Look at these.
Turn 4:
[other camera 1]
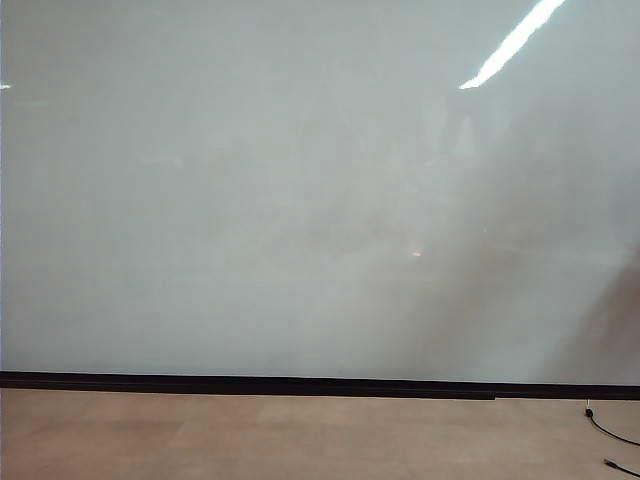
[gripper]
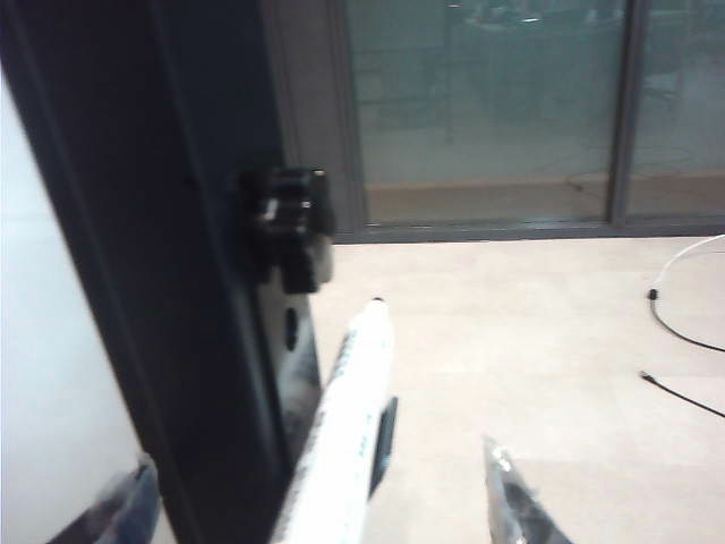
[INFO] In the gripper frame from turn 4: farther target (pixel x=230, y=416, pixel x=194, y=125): pixel x=230, y=416
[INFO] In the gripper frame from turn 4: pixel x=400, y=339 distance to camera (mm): 1638
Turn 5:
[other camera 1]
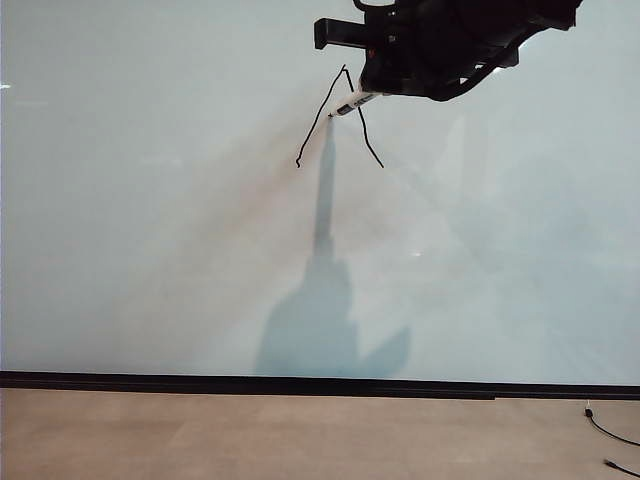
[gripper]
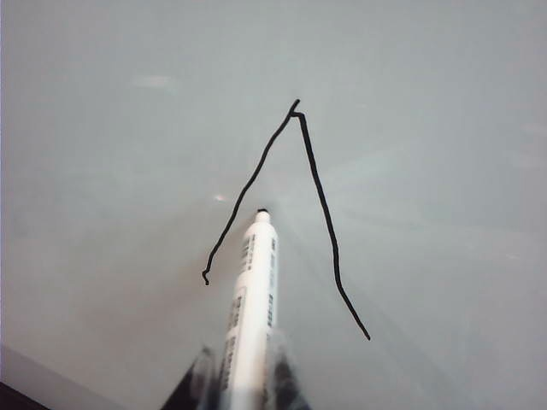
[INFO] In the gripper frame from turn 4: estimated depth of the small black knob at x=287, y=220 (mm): 85
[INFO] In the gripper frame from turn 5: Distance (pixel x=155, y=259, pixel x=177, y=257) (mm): 17
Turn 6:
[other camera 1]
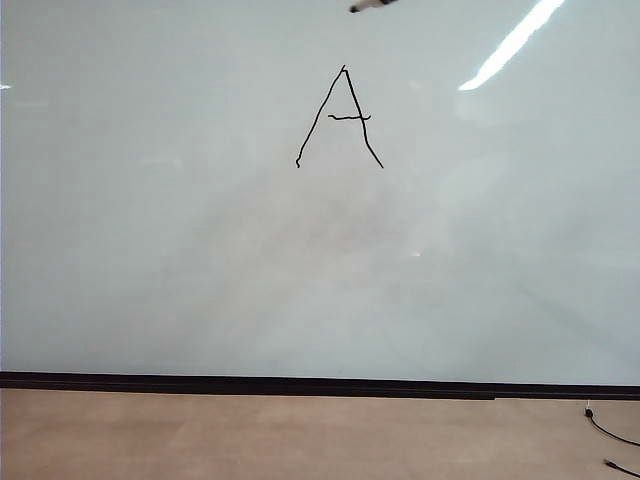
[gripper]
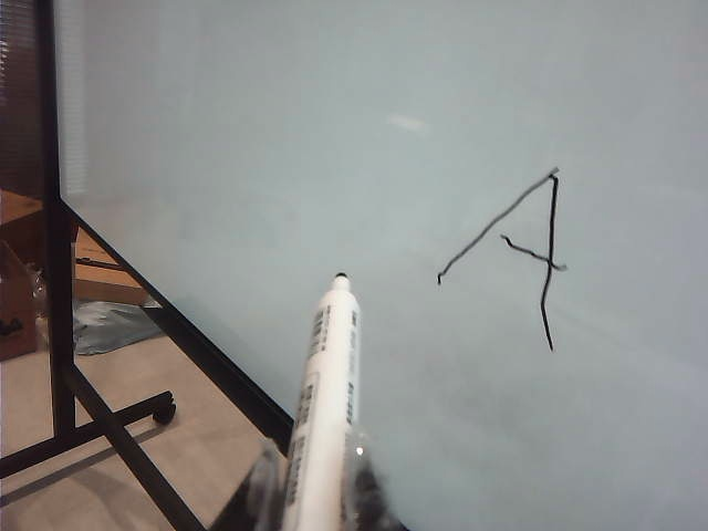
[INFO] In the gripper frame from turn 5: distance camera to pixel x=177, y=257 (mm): 295
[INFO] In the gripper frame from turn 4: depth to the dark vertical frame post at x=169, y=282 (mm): 81
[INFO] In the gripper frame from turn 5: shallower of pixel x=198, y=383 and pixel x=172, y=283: pixel x=198, y=383
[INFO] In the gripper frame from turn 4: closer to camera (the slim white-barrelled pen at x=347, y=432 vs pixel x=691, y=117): slim white-barrelled pen at x=347, y=432
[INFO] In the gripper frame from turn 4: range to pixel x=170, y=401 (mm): 93
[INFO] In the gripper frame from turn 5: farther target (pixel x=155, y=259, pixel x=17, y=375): pixel x=17, y=375
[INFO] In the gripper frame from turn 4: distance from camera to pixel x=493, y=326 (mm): 1643
